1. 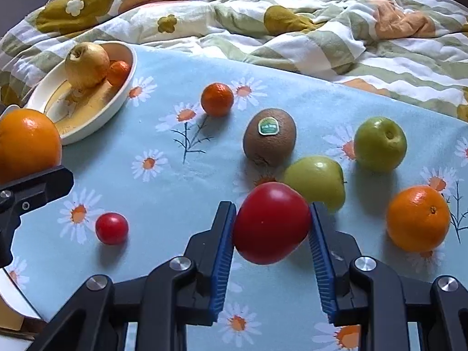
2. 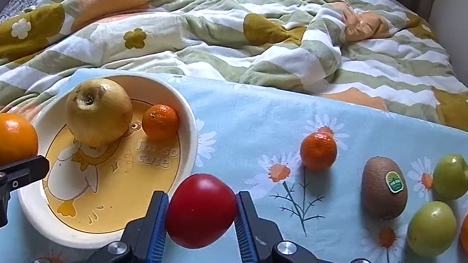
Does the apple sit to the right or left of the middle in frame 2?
left
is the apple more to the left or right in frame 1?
right
